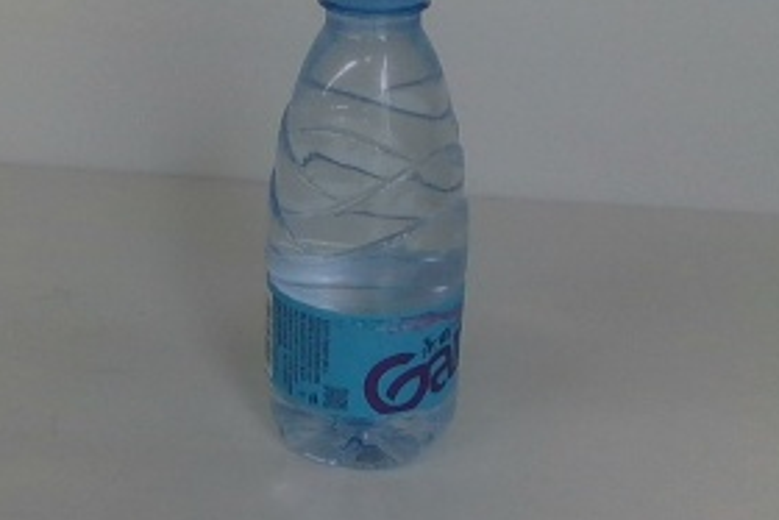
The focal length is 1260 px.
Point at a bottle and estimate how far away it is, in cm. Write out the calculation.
Pixel: (368, 248)
Edge pixels: (271, 204), (466, 204)
Apparent size = 466 - 271 = 195 px
Real size ~ 6.1 cm
Depth = focal length * real size / apparent size = 1260 * 6.1 / 195 = 39.4 cm
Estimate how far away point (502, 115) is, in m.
0.616
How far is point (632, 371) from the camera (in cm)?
48.8
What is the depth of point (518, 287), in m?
0.548
